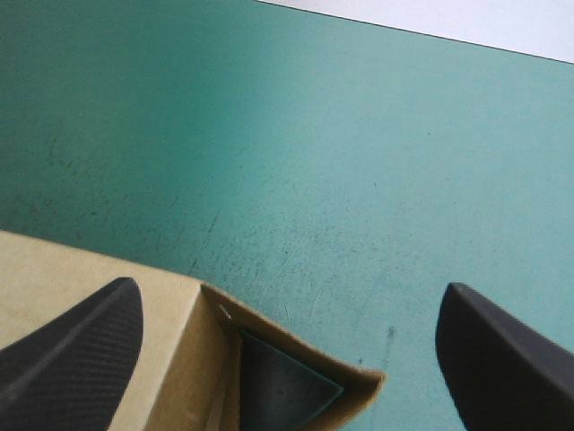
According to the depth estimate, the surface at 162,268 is 42.0 centimeters from the camera.
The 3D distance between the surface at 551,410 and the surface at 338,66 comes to 47.8 centimeters.
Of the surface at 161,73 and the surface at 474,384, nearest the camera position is the surface at 474,384.
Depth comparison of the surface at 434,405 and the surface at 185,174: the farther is the surface at 185,174.
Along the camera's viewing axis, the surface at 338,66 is 51.5 centimeters out.
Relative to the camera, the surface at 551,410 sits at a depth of 7.4 centimeters.
